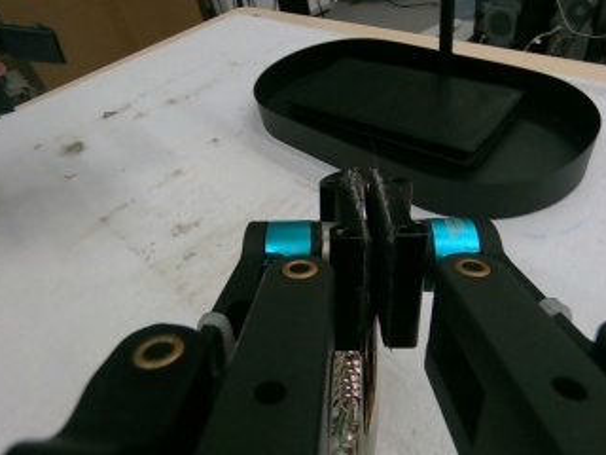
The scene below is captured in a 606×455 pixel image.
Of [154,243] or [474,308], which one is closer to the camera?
[474,308]

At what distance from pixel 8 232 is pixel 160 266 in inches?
6.25

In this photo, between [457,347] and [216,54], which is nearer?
[457,347]

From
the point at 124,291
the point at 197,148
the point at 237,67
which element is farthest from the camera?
the point at 237,67

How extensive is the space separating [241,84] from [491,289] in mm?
448

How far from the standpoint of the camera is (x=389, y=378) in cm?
19.4

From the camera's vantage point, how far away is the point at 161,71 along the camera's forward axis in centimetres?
54.8

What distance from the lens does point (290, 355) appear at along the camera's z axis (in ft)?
0.19

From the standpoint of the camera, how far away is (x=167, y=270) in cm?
27.8

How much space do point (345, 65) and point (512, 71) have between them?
15.5 centimetres

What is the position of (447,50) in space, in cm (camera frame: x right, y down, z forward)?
(12.4, -15.1, 34.2)

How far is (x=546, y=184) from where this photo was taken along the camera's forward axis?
0.763ft

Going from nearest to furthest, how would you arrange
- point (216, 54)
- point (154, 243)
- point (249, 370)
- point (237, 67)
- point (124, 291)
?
point (249, 370) < point (124, 291) < point (154, 243) < point (237, 67) < point (216, 54)

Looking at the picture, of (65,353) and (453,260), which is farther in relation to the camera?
(65,353)

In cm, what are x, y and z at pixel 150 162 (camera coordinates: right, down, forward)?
(-13.8, -6.0, 38.3)

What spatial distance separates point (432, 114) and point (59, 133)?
39.6 cm

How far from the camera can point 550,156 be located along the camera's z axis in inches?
11.08

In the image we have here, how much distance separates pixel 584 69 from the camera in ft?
1.27

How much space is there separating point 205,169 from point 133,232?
0.08 m

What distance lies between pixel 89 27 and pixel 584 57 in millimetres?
1840

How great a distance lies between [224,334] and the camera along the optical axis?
0.233ft

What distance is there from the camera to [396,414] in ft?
0.60

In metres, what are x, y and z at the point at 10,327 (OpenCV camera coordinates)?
(-0.185, 0.063, 0.270)
